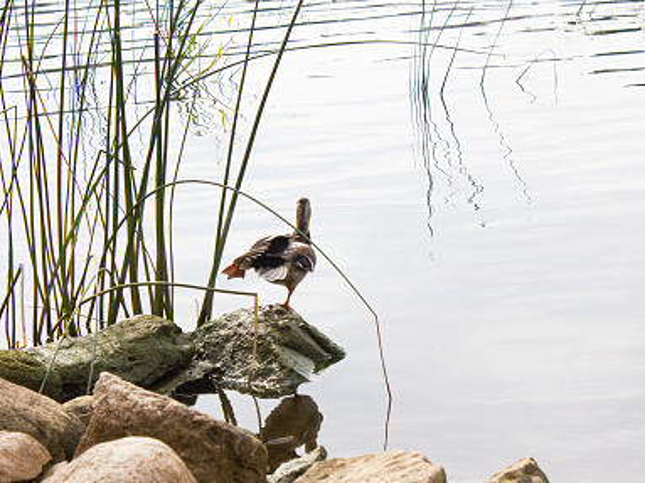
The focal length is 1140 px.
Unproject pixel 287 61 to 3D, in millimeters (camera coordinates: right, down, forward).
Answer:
(-460, -2340, 14774)

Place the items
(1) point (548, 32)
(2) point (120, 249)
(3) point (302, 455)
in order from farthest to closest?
(1) point (548, 32)
(2) point (120, 249)
(3) point (302, 455)

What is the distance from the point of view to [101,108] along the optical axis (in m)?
10.6

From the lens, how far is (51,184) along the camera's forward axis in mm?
8935

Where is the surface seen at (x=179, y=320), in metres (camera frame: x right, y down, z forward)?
(-0.75, 0.41, 5.91)

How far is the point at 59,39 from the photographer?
1638cm

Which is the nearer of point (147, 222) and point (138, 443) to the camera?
point (138, 443)

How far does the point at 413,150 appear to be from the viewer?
9.02 metres

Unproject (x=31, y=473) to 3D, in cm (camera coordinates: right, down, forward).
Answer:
(-83, 66, 323)

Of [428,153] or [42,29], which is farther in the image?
[42,29]

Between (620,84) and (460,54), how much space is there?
3.34 meters

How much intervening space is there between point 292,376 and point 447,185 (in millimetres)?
3142

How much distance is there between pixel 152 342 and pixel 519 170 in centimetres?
385

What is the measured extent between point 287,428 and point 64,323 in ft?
3.58

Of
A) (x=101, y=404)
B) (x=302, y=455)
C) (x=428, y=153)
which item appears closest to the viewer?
(x=101, y=404)

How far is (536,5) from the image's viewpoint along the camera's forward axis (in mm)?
18118

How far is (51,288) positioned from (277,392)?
114cm

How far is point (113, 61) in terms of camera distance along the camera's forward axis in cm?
462

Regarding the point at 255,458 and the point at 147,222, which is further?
the point at 147,222

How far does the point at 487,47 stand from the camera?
1370cm

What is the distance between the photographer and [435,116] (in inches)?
405

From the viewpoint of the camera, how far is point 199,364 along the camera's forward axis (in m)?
5.26

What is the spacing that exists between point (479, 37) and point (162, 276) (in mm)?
10208
